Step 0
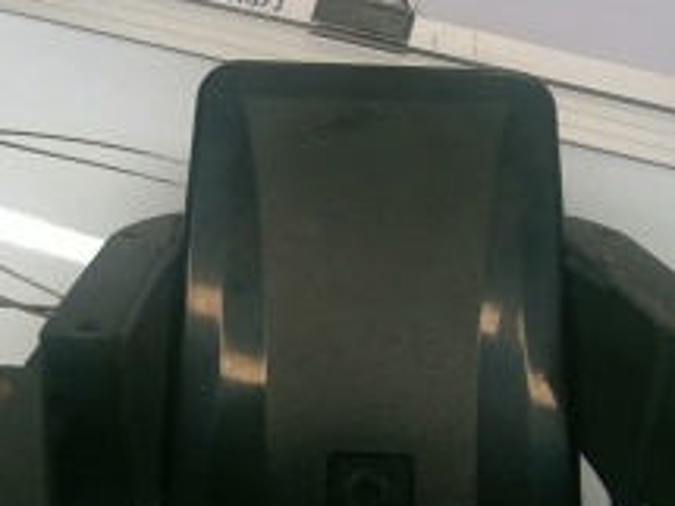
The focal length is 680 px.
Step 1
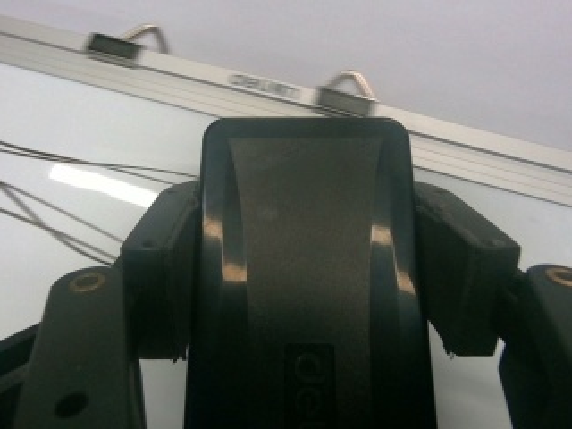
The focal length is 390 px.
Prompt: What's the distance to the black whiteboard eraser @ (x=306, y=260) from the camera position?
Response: approx. 8.0 cm

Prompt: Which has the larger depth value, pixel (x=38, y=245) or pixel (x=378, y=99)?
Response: pixel (x=378, y=99)

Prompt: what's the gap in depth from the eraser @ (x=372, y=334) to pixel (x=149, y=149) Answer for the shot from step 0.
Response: approx. 4.3 cm

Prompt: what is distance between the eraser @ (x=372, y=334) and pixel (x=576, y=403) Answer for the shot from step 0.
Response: approx. 2.5 cm

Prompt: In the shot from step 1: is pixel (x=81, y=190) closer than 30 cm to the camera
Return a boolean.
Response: true

